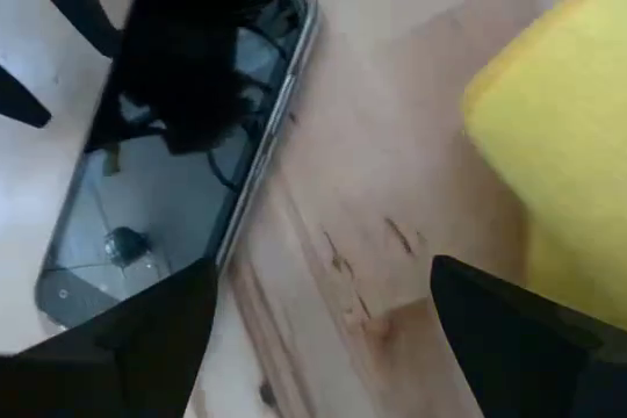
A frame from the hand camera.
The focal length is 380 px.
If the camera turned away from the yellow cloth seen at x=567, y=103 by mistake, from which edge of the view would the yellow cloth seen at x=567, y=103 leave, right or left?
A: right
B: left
A: right
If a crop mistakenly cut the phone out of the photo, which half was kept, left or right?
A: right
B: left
A: right
